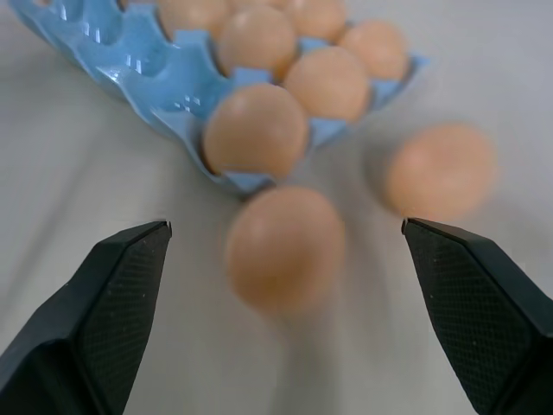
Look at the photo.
Estimate the distance between the camera and point (x=500, y=260).
The depth is 2.7in.
does point (x=246, y=219) sit further than 3in away from the lens
Yes or no?
Yes.
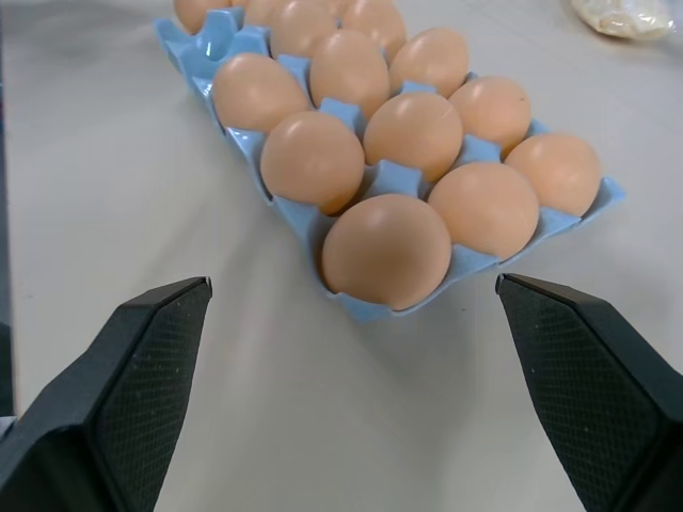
Estimate the distance between the camera and point (x=465, y=138).
The depth is 7.1in.
does point (x=508, y=174) sit further than 10in away from the lens
Yes or no?
No.
